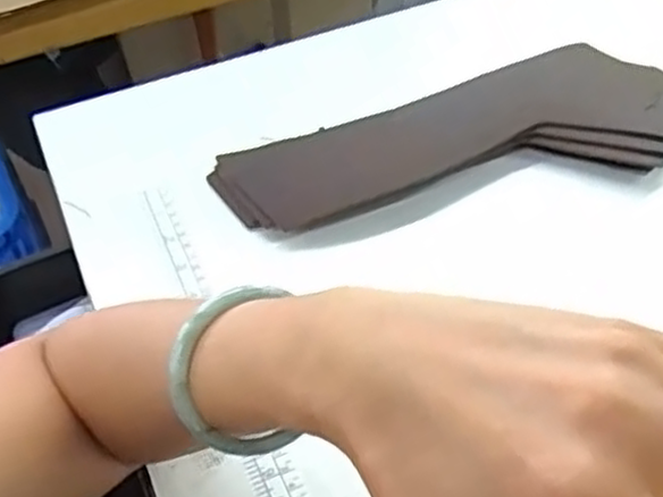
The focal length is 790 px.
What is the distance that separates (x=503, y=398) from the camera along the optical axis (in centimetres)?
18.0

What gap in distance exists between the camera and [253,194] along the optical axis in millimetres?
516

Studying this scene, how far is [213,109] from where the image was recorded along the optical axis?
0.61 metres

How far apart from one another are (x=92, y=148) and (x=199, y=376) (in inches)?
14.61

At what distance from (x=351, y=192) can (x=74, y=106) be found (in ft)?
0.76

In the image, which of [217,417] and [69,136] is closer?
[217,417]

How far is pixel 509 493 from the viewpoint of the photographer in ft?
0.55

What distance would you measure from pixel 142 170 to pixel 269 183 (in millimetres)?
142

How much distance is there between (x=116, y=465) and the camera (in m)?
0.37

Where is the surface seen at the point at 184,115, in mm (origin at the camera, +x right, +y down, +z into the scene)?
(-112, -102, 611)

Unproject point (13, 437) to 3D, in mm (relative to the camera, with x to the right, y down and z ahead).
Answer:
(-134, 80, 332)

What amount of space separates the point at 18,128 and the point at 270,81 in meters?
0.33

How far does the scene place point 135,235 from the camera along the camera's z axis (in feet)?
2.00

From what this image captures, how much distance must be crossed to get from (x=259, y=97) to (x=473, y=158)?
18.8 centimetres

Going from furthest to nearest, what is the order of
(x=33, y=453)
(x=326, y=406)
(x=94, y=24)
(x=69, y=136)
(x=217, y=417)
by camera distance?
(x=94, y=24) → (x=69, y=136) → (x=33, y=453) → (x=217, y=417) → (x=326, y=406)

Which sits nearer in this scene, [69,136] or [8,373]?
[8,373]

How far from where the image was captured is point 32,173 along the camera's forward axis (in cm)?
116.3

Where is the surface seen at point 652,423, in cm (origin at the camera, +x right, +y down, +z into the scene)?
(6.9, 3.7, 16.5)

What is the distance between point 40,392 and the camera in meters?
0.34

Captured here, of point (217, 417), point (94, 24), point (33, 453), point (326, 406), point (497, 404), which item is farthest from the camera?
point (94, 24)

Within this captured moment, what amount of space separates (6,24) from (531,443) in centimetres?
62.7

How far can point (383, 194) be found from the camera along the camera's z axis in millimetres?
512

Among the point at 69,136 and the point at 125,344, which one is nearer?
the point at 125,344
